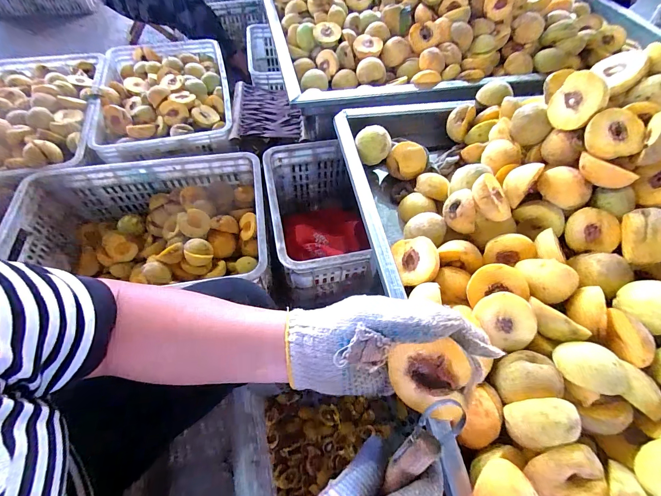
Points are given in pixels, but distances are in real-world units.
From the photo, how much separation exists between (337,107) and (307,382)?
584 mm

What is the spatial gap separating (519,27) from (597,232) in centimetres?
58.8

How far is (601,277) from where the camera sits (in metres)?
0.387

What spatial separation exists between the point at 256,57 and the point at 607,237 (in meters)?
1.368

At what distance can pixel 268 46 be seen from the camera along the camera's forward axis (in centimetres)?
128.6

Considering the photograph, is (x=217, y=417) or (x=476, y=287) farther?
(x=217, y=417)

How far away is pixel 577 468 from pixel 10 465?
43.1 centimetres

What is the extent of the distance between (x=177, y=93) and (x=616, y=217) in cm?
102.4

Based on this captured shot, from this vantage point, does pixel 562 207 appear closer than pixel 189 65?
Yes

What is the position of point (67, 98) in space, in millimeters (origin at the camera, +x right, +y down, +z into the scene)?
(-746, -424, 900)

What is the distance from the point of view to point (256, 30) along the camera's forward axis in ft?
4.101

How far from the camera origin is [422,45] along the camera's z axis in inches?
28.61

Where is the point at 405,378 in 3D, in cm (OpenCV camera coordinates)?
(6.0, 10.4, 25.2)

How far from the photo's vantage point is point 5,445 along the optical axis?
0.201 metres

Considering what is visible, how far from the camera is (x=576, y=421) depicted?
0.956ft

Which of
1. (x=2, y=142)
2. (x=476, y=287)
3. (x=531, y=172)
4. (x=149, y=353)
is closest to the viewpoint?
(x=149, y=353)

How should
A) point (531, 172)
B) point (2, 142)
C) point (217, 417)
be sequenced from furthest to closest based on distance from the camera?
point (2, 142)
point (217, 417)
point (531, 172)

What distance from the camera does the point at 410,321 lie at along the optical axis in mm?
229

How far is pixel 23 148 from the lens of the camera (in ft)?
2.544

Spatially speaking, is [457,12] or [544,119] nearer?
[544,119]

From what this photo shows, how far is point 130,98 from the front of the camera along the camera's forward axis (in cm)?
93.4

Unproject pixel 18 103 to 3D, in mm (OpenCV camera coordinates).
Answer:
(-872, -403, 885)

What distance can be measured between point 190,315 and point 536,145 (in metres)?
0.560
